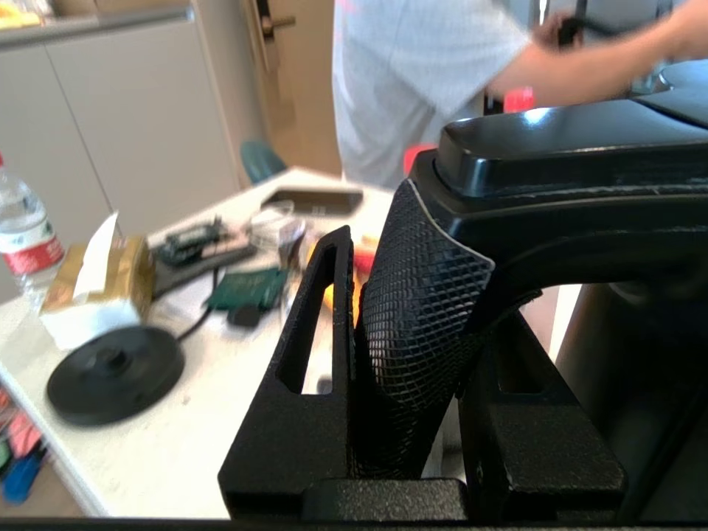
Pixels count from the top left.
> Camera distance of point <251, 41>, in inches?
83.2in.
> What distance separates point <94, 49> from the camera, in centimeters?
154.2cm.
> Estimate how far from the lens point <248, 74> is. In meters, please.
2.152m.
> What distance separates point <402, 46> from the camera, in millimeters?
832mm.
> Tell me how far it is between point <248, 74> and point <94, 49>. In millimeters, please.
730mm.
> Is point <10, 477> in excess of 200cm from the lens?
No.
